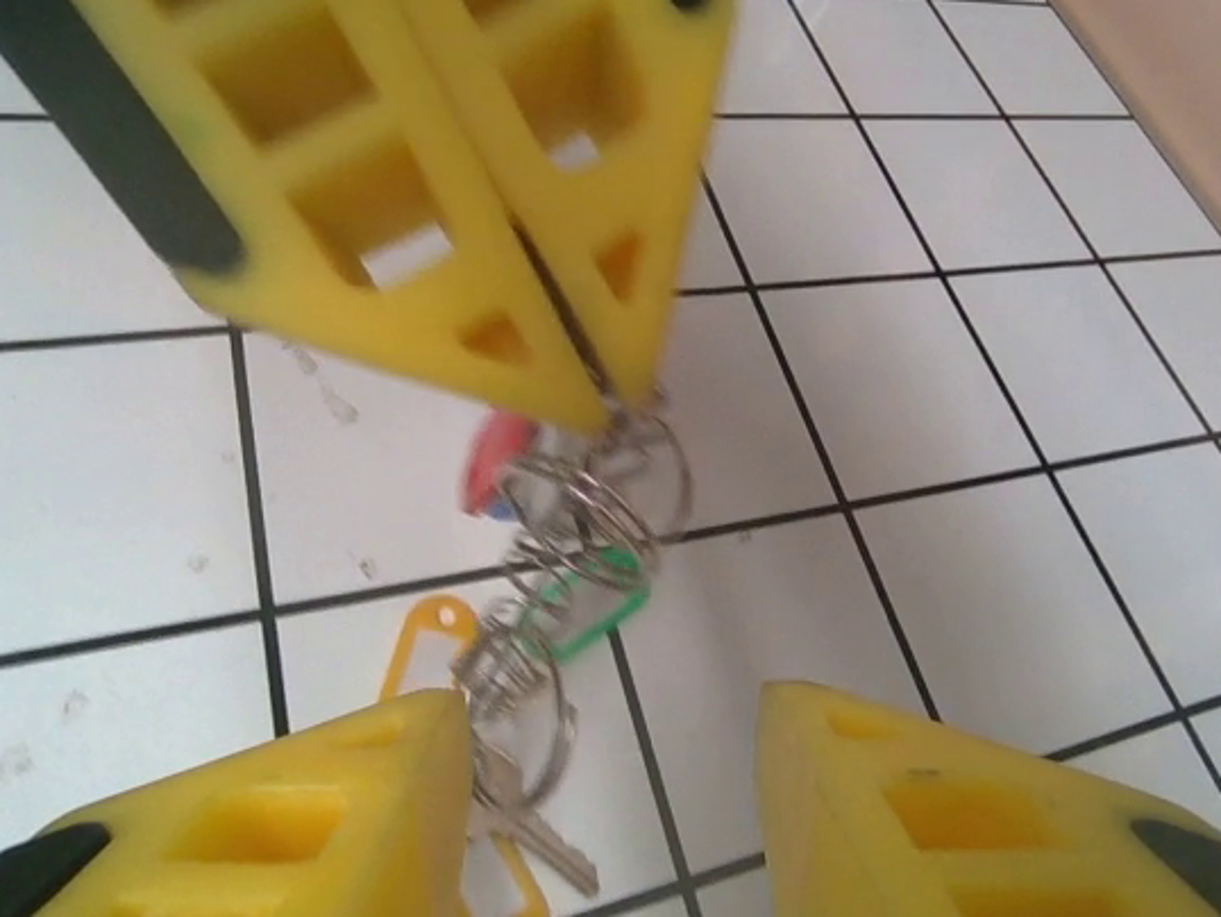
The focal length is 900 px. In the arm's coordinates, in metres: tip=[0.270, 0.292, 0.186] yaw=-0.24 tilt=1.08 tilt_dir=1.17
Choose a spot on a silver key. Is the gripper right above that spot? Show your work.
Silver key: at (498, 775)
Going straight down, the gripper lands at: (421, 897)
Gap right in the picture: about 0.018 m
Gap up in the picture: about 0.031 m
Picture right, in the arm's axes = (cos(yaw), sin(yaw)) = (cos(-0.24), sin(-0.24)) = (0.971, -0.238)
Picture up, in the arm's axes = (-sin(yaw), cos(yaw)) = (0.238, 0.971)
Move = gap right * picture right + gap up * picture up = 0.018 * (0.971, -0.238) + 0.031 * (0.238, 0.971) = (0.025, 0.026) m
Goal = tip + move = (0.270, 0.292) + (0.025, 0.026) = (0.295, 0.318) m
Length of the move = sqrt(0.025^2 + 0.026^2) = 0.036 m
Lined up (within 0.02 m)? 0.036 >= 0.02, so no
